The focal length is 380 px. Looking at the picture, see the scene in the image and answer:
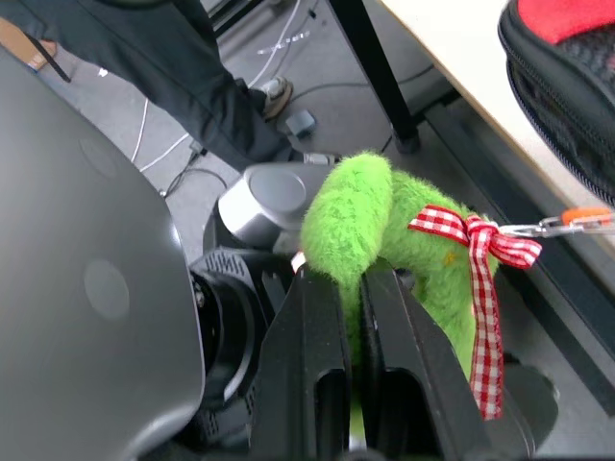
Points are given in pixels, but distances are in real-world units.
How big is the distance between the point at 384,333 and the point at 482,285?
0.057 m

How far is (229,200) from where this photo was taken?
351 millimetres

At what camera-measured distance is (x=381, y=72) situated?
0.803 meters

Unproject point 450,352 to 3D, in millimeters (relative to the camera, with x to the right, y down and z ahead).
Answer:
(26, 22, 66)

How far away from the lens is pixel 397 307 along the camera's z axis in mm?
72

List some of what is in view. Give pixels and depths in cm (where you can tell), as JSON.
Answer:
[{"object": "black table leg", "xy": [375, 68], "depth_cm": 79.1}, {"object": "fuzzy green ring charm", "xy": [370, 216]}]

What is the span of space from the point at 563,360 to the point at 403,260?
833mm

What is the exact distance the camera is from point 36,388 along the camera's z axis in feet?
0.376

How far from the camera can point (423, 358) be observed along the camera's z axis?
0.063 metres

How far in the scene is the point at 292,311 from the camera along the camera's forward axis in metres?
0.072

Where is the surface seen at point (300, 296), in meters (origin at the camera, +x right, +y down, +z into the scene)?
(-0.001, 0.013, 0.074)

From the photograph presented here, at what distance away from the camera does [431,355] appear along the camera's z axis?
0.064 m

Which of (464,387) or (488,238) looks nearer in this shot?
(464,387)

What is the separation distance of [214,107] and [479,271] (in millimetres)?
828

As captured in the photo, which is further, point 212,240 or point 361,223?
point 212,240

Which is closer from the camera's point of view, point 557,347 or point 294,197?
point 294,197

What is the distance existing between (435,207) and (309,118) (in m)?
1.150

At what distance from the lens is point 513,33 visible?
0.546 feet
